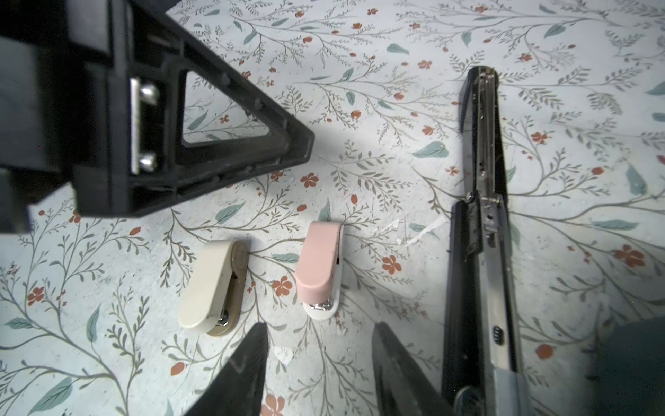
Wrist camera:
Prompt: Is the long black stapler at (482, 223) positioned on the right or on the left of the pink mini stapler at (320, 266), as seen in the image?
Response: Right.

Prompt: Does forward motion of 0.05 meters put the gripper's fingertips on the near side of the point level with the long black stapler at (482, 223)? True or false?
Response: True.

